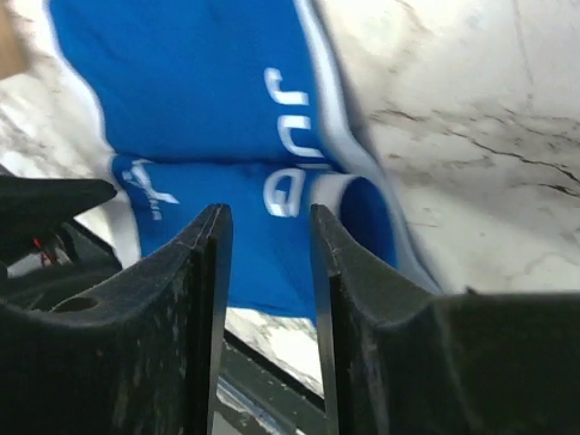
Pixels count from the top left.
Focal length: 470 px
In the direction the gripper is pointing, how far off is the blue cloth at (187, 43)?
About 7.5 centimeters.
Which way is the blue cloth at (187, 43) from the fingertips, left or right, and how far?
3.5 centimeters left.
